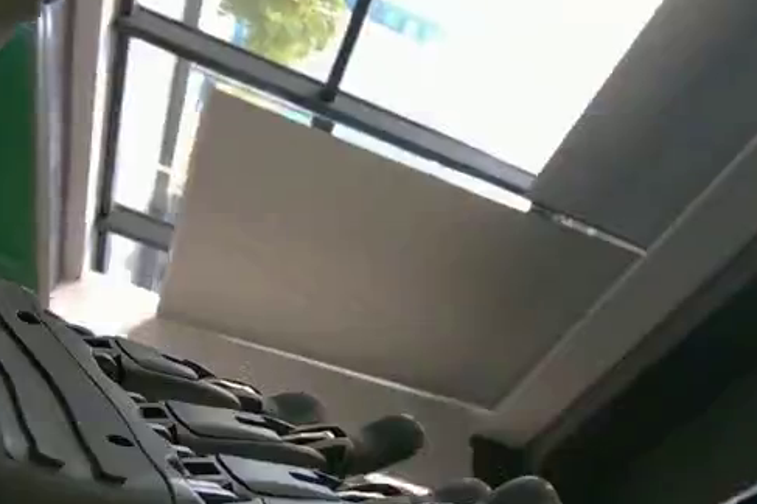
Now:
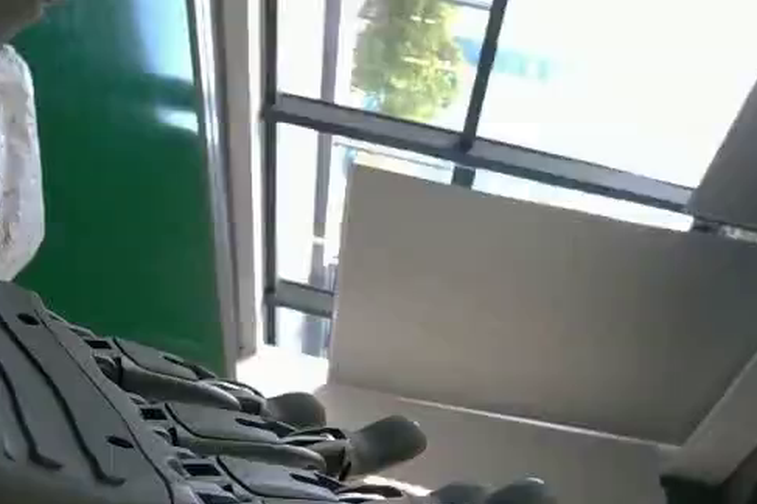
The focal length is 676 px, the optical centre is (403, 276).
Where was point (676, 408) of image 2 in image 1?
[493, 375]
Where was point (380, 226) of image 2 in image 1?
[231, 164]
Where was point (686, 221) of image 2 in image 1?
[525, 204]
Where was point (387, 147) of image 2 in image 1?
[246, 84]
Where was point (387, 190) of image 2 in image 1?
[244, 128]
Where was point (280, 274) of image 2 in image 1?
[116, 199]
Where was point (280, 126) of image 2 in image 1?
[133, 42]
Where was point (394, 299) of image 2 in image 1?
[237, 240]
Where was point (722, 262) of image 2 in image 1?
[552, 245]
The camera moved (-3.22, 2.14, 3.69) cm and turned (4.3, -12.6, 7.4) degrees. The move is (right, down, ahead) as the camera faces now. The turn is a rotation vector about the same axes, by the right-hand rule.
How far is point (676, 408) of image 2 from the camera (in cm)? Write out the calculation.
Match in image 1: (493, 375)
Lens distortion: small
With the camera's turn undone = (493, 375) rotated by (-4.3, 12.6, -7.4) degrees = (670, 411)
Disparity in x = 670 - 676 = -6 px, too small to triangulate
Estimated depth ≈ 414.8 cm
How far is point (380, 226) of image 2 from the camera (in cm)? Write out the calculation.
Match in image 1: (231, 164)
Lens distortion: small
With the camera's turn undone = (231, 164) rotated by (-4.3, 12.6, -7.4) degrees = (375, 231)
Disparity in x = 375 - 380 = -5 px, too small to triangulate
Estimated depth ≈ 370.2 cm
